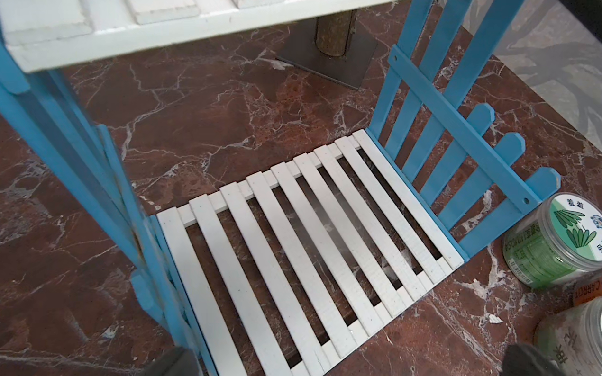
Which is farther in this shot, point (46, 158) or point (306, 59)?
point (306, 59)

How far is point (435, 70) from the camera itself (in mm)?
302

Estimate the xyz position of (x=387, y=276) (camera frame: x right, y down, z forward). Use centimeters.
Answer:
(9.9, 9.3, 34.9)

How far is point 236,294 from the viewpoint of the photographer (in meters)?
0.319

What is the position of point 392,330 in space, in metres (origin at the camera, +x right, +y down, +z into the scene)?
(0.098, 0.140, 0.326)

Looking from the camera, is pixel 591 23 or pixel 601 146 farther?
pixel 601 146

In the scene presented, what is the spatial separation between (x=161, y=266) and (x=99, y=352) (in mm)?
162

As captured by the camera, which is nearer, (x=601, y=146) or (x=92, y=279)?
(x=92, y=279)

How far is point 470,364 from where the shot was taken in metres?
0.312

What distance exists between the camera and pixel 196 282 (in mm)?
323

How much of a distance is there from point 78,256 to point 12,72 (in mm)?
296

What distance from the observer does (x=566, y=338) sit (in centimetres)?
28.3

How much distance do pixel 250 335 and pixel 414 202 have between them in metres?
0.232

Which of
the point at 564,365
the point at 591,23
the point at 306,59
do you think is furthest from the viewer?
the point at 306,59

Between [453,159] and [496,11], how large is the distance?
137mm

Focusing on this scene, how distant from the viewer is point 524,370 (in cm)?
7.7

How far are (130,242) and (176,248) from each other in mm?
146

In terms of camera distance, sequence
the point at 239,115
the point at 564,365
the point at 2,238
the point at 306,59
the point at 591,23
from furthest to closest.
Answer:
the point at 306,59, the point at 239,115, the point at 2,238, the point at 564,365, the point at 591,23

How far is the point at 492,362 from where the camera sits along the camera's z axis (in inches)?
12.35

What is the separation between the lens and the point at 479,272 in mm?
364

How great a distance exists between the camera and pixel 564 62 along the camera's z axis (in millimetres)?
552

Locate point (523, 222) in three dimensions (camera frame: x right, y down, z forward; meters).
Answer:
(0.272, 0.040, 0.354)

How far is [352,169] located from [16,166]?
37.4 cm
